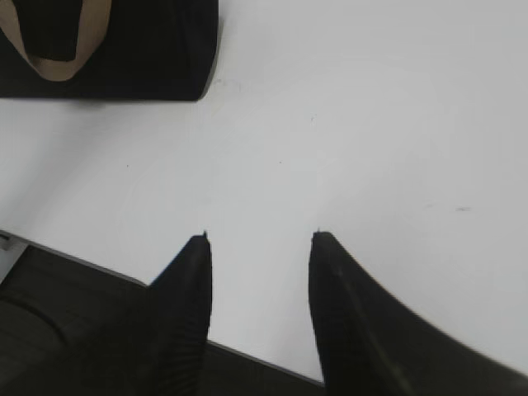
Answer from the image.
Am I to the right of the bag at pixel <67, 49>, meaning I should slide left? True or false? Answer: True.
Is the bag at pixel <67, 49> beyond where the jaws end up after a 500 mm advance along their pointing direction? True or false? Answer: False.
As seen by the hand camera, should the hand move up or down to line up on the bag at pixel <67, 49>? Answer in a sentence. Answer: Judging by the wrist camera, the tool tip reaches alignment with the bag at pixel <67, 49> by moving up.
